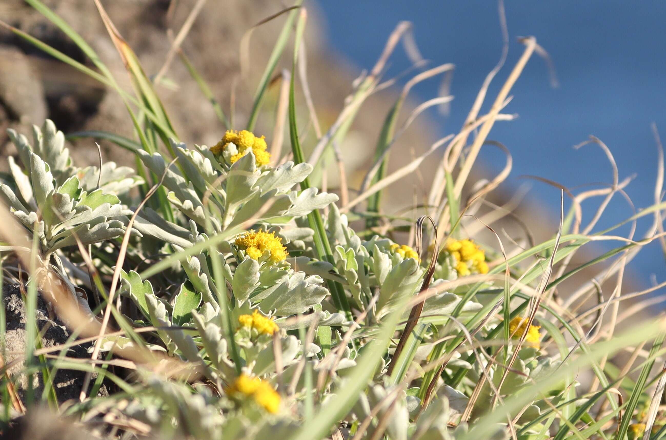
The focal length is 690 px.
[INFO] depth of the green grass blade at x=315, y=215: 37.2 cm
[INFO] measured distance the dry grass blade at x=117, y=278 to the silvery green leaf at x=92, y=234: 3.0 cm
